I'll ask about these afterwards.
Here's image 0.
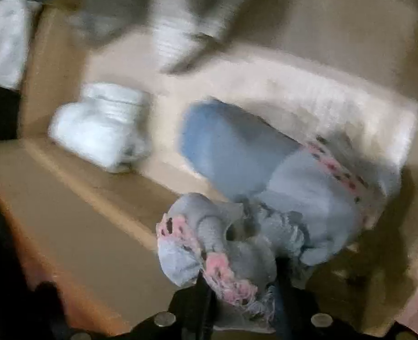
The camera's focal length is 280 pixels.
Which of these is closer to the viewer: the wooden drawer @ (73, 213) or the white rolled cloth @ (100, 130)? The wooden drawer
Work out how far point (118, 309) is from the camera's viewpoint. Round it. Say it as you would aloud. Eleven centimetres
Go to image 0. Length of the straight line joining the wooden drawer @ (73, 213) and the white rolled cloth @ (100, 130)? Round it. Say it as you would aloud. Eight centimetres
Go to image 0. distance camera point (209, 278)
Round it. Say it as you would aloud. Ten centimetres
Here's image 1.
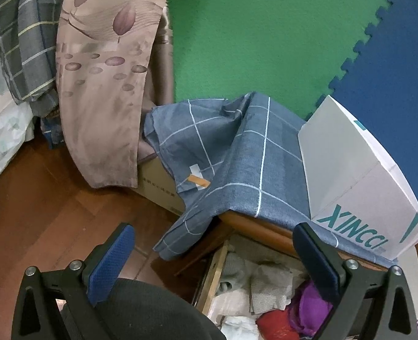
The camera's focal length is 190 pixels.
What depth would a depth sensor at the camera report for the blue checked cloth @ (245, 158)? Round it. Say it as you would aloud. Twenty-four centimetres
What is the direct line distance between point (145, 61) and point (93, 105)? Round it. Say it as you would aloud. Eighteen centimetres
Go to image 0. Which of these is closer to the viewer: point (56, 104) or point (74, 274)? Point (74, 274)
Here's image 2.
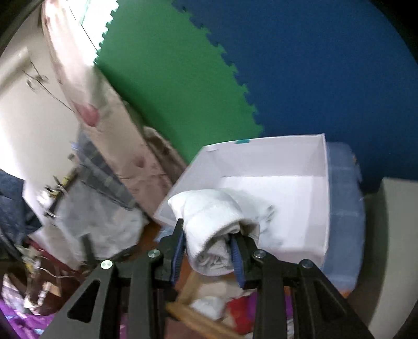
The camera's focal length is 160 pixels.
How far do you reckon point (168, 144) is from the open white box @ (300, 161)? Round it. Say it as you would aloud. Seventy-two centimetres
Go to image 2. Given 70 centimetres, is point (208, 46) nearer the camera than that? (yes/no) Yes
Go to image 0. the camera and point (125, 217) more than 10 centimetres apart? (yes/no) Yes
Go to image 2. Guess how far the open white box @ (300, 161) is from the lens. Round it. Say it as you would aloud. Thirty-one centimetres
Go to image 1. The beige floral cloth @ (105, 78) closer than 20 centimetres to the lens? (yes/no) No
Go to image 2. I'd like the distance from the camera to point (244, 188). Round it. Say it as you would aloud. Forty centimetres
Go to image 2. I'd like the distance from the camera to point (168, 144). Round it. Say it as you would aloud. Eighty-seven centimetres
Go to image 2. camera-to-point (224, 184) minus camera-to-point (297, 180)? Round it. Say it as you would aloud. Eleven centimetres
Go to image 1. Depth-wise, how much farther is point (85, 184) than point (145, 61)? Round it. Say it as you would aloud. Twenty-one centimetres
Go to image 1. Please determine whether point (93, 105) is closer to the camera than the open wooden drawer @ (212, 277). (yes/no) No
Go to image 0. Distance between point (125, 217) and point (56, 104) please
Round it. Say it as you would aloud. Nineteen centimetres
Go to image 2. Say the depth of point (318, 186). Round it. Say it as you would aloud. Twenty-nine centimetres
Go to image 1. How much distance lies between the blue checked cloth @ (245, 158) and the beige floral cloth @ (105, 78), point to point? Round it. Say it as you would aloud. Forty-three centimetres
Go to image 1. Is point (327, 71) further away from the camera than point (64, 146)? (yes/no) No
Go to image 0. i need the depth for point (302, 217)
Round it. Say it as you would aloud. Twelve centimetres
